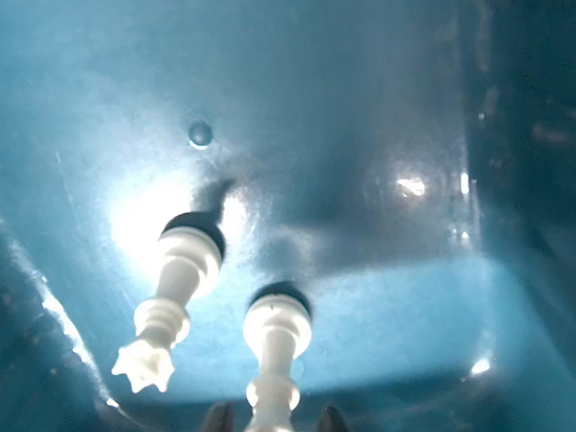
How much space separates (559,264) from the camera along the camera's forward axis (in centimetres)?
9.2

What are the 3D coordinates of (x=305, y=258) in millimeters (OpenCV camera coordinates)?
(4, 11, 117)

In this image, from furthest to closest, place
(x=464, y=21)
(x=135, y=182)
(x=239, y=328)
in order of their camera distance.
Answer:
(x=239, y=328) > (x=135, y=182) > (x=464, y=21)

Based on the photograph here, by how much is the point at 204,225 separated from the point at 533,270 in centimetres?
8.4

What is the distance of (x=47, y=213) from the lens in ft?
0.372

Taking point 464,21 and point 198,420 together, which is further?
point 198,420

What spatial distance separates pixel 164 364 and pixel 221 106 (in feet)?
0.182

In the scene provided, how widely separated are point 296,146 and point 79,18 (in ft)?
0.185

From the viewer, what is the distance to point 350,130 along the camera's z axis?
99 millimetres

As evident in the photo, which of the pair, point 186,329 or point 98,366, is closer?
point 186,329

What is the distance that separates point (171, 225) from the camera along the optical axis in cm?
11.4

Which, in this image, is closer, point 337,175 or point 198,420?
point 337,175

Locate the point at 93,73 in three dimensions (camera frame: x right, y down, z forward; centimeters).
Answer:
(-4.6, -3.2, 9.5)

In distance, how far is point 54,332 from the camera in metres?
0.130

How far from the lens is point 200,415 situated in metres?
0.150

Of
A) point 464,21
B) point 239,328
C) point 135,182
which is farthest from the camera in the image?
point 239,328

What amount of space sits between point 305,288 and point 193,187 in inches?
1.68

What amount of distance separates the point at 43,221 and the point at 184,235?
41 mm

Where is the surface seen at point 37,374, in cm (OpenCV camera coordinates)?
(-7.7, 4.6, 12.7)

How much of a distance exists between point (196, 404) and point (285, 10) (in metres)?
0.125

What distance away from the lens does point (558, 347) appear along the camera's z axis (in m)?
0.101

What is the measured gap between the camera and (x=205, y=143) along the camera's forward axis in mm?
102

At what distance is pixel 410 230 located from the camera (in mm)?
111
